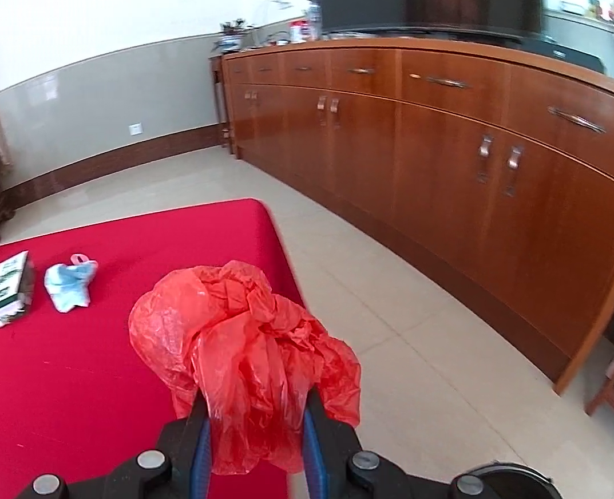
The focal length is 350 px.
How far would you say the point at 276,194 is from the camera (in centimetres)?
180.6

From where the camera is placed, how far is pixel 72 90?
6.547ft

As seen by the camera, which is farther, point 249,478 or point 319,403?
point 249,478

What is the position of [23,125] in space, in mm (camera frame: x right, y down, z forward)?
(-2044, -1054, 1883)

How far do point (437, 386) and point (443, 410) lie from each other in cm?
7.2

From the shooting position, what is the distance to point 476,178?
2.852 ft

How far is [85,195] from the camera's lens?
2.09 meters

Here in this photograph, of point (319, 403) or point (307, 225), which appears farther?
point (307, 225)

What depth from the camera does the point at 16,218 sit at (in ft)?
6.28

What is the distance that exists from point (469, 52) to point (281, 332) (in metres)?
0.94

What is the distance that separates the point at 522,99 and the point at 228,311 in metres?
0.87

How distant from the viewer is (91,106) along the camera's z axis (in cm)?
213.7

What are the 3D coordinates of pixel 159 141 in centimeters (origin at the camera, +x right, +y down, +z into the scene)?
(-113.2, -89.8, 254.4)

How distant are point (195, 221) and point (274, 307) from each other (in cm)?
43.3

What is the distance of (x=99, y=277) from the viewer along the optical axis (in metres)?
0.40

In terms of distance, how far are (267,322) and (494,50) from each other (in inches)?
35.95

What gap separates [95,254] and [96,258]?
1.6 cm

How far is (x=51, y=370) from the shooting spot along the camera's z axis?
26.0 centimetres

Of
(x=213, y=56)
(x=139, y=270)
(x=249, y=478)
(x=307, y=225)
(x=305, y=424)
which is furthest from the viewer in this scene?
(x=213, y=56)

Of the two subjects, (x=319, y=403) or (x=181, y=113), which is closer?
(x=319, y=403)

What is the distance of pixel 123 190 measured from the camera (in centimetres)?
206.3

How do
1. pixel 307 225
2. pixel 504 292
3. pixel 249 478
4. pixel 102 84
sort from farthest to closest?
pixel 102 84, pixel 307 225, pixel 504 292, pixel 249 478

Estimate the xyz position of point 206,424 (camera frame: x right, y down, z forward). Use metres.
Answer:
(-0.027, 0.048, 0.085)
